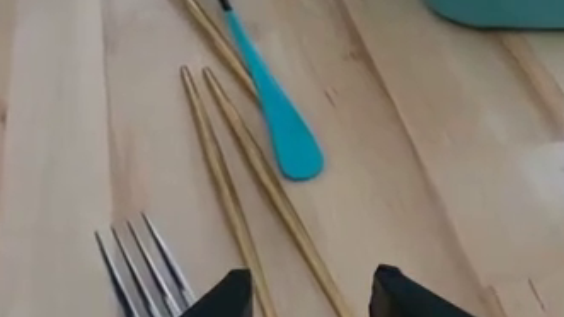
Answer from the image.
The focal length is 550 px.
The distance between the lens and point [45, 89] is 26.7 centimetres.
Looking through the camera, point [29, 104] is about 26.0 centimetres away.
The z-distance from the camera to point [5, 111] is 25.6 centimetres.
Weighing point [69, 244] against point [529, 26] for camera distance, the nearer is point [69, 244].
